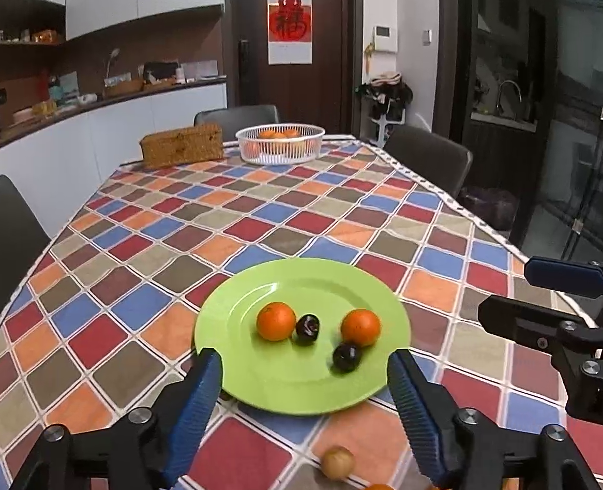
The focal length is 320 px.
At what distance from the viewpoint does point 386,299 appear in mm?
345

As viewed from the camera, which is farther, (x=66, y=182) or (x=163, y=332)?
(x=66, y=182)

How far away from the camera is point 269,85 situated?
7.204 ft

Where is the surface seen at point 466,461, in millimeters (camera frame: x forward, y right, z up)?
(57, 41, -52)

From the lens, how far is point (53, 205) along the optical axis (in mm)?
1148

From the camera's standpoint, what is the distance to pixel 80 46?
146.8cm

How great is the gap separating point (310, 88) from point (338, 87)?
23.0 centimetres

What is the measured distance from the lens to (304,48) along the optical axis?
2095 mm

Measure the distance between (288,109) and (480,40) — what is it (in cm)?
179.5

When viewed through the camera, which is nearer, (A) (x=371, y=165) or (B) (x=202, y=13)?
(A) (x=371, y=165)

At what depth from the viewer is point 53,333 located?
12.28 inches

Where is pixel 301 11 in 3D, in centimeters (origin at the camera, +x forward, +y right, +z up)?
(193.2, -0.4, 177.1)

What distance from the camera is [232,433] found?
0.225 m

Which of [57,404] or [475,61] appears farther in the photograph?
[475,61]

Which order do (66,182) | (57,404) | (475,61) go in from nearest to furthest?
(57,404) → (66,182) → (475,61)

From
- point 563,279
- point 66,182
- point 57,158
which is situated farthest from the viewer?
point 66,182

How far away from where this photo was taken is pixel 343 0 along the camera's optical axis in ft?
6.282

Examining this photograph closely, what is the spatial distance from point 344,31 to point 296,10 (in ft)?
1.325

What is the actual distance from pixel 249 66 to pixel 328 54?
612 mm

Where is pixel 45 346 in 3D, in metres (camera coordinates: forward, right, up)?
(0.291, -0.327, -0.120)

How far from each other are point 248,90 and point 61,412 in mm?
2381

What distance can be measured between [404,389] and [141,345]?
0.998 feet

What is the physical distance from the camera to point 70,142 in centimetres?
132.7
